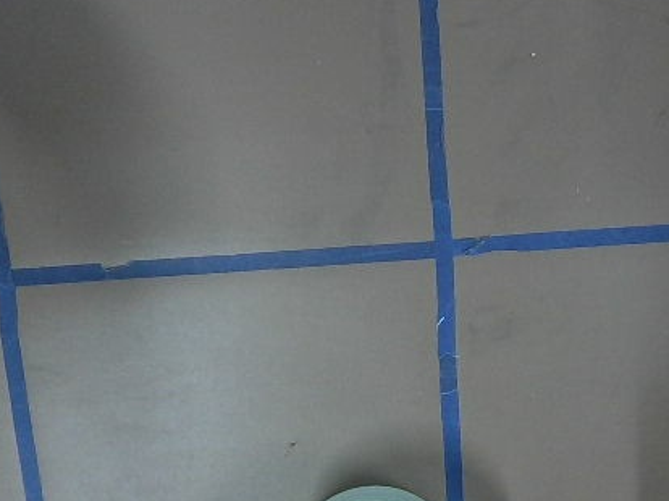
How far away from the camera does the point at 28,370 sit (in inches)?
17.22

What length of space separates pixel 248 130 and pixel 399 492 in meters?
0.221

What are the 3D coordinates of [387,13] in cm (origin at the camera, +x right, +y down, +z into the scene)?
(2.8, -12.5, 39.9)

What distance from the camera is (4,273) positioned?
16.92 inches

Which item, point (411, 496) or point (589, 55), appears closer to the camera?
point (589, 55)

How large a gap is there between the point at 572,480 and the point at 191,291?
0.248m

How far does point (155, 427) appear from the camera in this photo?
43.9 centimetres

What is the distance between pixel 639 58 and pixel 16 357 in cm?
38.1

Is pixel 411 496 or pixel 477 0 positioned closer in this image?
pixel 477 0

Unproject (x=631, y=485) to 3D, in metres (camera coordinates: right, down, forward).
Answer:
(0.176, 0.140, 0.431)

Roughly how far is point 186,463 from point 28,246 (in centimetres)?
15.1

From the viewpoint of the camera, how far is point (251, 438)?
0.437 metres

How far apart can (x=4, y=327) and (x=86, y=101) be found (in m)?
0.135

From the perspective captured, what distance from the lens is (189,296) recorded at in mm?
427

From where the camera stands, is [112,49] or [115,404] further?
[115,404]

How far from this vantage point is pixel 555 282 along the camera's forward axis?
41.6 cm

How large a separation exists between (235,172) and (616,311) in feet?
0.745

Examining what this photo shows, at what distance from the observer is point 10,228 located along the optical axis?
1.398 ft

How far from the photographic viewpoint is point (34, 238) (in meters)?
0.426

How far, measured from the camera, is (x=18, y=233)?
42.6 cm

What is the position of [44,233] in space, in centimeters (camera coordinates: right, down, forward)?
(-15.8, -0.9, 42.5)
